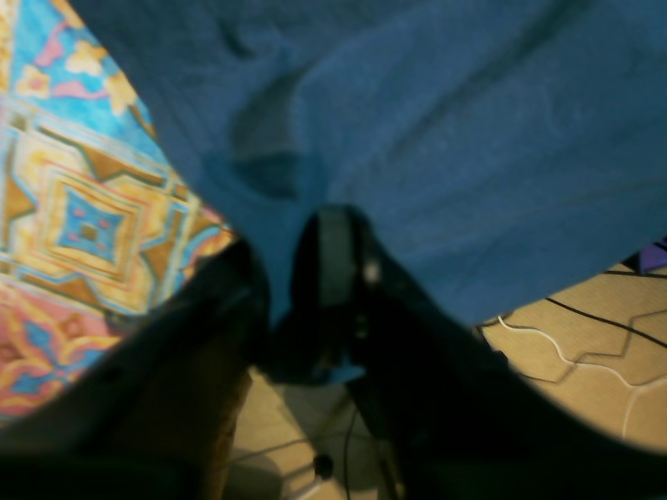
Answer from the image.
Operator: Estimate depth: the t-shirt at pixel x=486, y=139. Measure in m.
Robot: The distance from the camera to the t-shirt at pixel x=486, y=139 is 0.164 m.
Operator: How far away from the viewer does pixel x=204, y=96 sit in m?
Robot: The depth of pixel x=204, y=96 is 0.150 m.
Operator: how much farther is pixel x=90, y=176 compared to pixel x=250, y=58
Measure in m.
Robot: From the viewpoint, pixel x=90, y=176 is farther than pixel x=250, y=58 by approximately 0.025 m.
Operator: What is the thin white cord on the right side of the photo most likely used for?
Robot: Carrying power or data
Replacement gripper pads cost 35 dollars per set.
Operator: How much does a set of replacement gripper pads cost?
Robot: A set costs 35 dollars.
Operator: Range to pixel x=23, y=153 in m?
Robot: The distance from the camera to pixel x=23, y=153 is 0.166 m.
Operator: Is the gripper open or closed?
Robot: It looks closed or nearly closed, though its fingers are dark and blurry.
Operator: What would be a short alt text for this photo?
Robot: Gripper at a blue cloth beside patterned fabric
